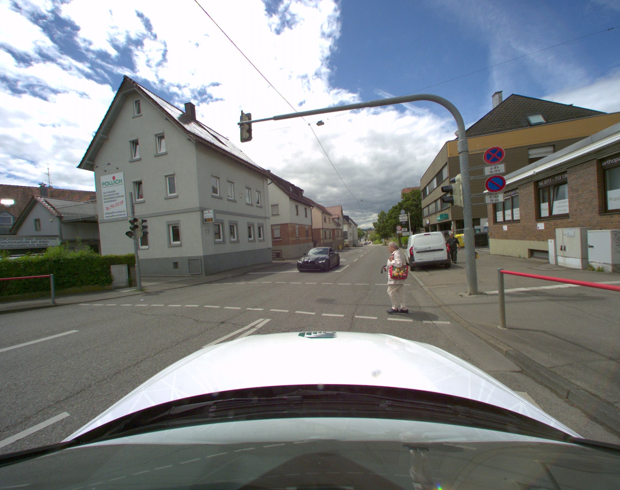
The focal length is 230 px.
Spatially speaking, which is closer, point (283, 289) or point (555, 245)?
point (283, 289)

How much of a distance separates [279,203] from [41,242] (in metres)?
20.3

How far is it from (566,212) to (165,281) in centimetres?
1880

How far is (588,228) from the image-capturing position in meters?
7.84

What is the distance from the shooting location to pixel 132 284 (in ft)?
36.7

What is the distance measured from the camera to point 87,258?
10.00 meters

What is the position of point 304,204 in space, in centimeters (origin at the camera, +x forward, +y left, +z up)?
(3358, 149, 554)

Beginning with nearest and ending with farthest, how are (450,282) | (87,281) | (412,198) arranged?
(450,282) → (87,281) → (412,198)

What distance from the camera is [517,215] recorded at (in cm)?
1264

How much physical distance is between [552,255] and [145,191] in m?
22.1

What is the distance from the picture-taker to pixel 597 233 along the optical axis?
7296mm

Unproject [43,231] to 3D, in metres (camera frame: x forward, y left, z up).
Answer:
(18.74, 21.90, 1.01)

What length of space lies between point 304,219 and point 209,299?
27.0 metres

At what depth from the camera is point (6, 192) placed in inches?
1337

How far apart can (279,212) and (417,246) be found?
20.6 metres

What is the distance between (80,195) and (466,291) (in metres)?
56.6

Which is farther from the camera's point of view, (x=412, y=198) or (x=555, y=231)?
(x=412, y=198)

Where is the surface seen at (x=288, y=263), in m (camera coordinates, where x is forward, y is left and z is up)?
(21.45, 2.35, -1.85)

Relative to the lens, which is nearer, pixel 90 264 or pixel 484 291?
pixel 484 291

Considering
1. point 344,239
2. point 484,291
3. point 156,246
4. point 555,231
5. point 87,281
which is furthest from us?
point 344,239

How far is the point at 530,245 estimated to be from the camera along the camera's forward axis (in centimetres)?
1139

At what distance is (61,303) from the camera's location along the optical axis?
811cm

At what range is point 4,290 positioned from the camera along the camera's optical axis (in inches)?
348
